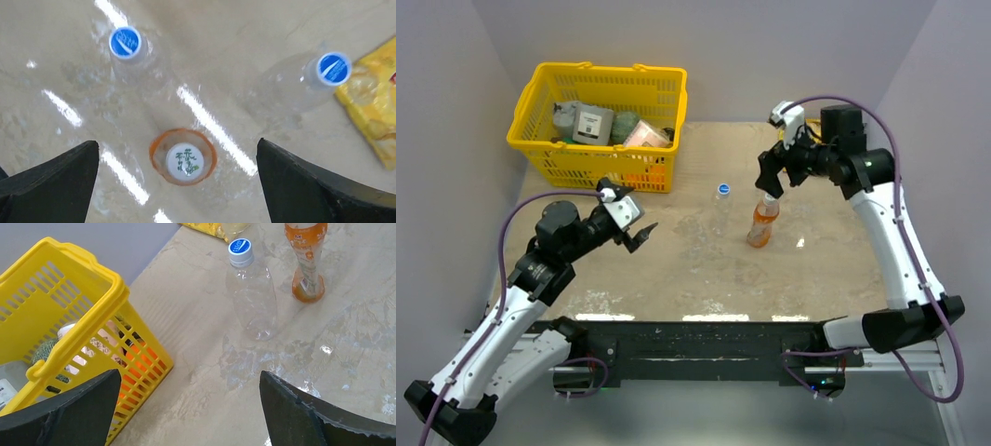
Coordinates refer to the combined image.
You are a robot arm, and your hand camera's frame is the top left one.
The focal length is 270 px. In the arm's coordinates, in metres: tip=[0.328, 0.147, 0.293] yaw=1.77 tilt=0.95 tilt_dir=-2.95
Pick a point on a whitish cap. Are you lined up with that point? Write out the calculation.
Whitish cap: at (184, 159)
Going straight down, the gripper lands at: (177, 141)
Gap right in the image ≈ 0.005 m
Gap up in the image ≈ -0.013 m
Image right, in the arm's axes = (cos(yaw), sin(yaw)) = (cos(1.77), sin(1.77)) = (-0.198, 0.980)
Image up, in the arm's axes = (-sin(yaw), cos(yaw)) = (-0.980, -0.198)
Move = gap right * image right + gap up * image up = 0.005 * (-0.198, 0.980) + (-0.013) * (-0.980, -0.198) = (0.012, 0.007) m
Target = tip + move = (0.328, 0.147) + (0.012, 0.007) = (0.340, 0.154) m
Length of the move = sqrt(0.012^2 + 0.007^2) = 0.014 m
Lined up (within 0.02 m)? 0.014 < 0.02, so yes
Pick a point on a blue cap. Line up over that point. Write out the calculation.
Blue cap: at (333, 67)
Going straight down, the gripper lands at: (177, 141)
Gap right in the image ≈ 0.135 m
Gap up in the image ≈ 0.062 m
Image right, in the arm's axes = (cos(yaw), sin(yaw)) = (cos(1.77), sin(1.77)) = (-0.198, 0.980)
Image up, in the arm's axes = (-sin(yaw), cos(yaw)) = (-0.980, -0.198)
Move = gap right * image right + gap up * image up = 0.135 * (-0.198, 0.980) + 0.062 * (-0.980, -0.198) = (-0.087, 0.120) m
Target = tip + move = (0.328, 0.147) + (-0.087, 0.120) = (0.241, 0.267) m
Length of the move = sqrt((-0.087)^2 + 0.120^2) = 0.148 m
Lined up already (within 0.02 m)? 0.148 >= 0.02, so no
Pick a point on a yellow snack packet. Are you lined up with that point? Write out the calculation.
Yellow snack packet: at (375, 99)
Going straight down, the gripper lands at: (177, 141)
Gap right in the image ≈ 0.303 m
Gap up in the image ≈ 0.056 m
Image right, in the arm's axes = (cos(yaw), sin(yaw)) = (cos(1.77), sin(1.77)) = (-0.198, 0.980)
Image up, in the arm's axes = (-sin(yaw), cos(yaw)) = (-0.980, -0.198)
Move = gap right * image right + gap up * image up = 0.303 * (-0.198, 0.980) + 0.056 * (-0.980, -0.198) = (-0.115, 0.286) m
Target = tip + move = (0.328, 0.147) + (-0.115, 0.286) = (0.213, 0.433) m
Length of the move = sqrt((-0.115)^2 + 0.286^2) = 0.308 m
Lined up (within 0.02 m)? 0.308 >= 0.02, so no
